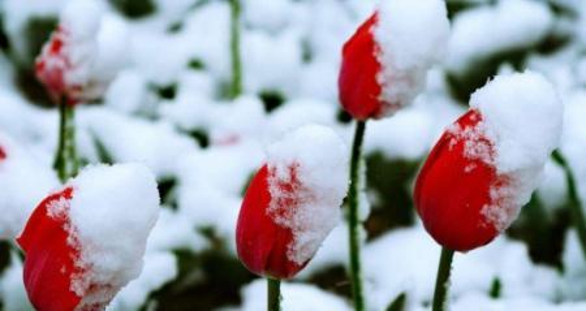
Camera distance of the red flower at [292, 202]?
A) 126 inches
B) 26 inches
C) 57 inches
B
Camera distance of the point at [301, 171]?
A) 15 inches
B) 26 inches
B
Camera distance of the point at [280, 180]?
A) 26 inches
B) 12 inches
A
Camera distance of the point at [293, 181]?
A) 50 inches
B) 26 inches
B
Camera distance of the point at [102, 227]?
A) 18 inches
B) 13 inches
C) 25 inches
C
